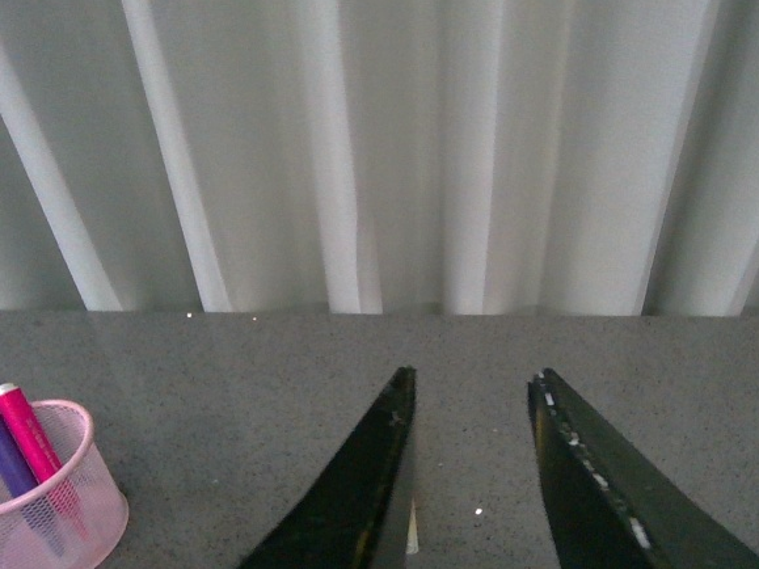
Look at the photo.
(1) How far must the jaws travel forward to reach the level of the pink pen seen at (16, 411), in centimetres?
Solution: 17.0 cm
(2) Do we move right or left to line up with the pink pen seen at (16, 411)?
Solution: Left
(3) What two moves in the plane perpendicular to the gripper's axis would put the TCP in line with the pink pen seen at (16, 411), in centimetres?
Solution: Left by 27.5 cm; down by 18.4 cm
